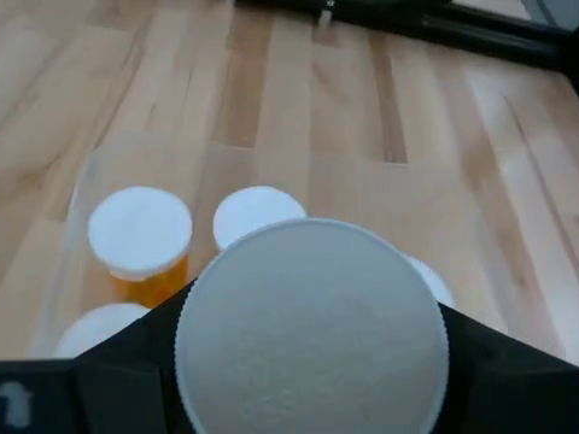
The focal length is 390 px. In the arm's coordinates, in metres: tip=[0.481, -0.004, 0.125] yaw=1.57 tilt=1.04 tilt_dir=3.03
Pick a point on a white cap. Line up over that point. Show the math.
White cap: pixel (311, 326)
Spot straight below the gripper: (237, 403)
Gap right in the image: about -0.007 m, after correcting for the viewing angle (in raw pixels, the point is right of the landing spot)
Gap up in the image: about -0.026 m, after correcting for the viewing angle (in raw pixels, the point is above the landing spot)
Image right, in the arm's axes = (cos(yaw), sin(yaw)) = (cos(1.57), sin(1.57)) = (0.001, 1.000)
Image up, in the arm's axes = (-sin(yaw), cos(yaw)) = (-1.000, 0.001)
Move = gap right * image right + gap up * image up = -0.007 * (0.001, 1.000) + (-0.026) * (-1.000, 0.001) = (0.026, -0.007) m
Target = tip + move = (0.481, -0.004) + (0.026, -0.007) = (0.507, -0.011) m
Length of the move = sqrt(0.026^2 + (-0.007)^2) = 0.027 m
Lined up to begin with (within 0.02 m)? 0.027 >= 0.02, so no
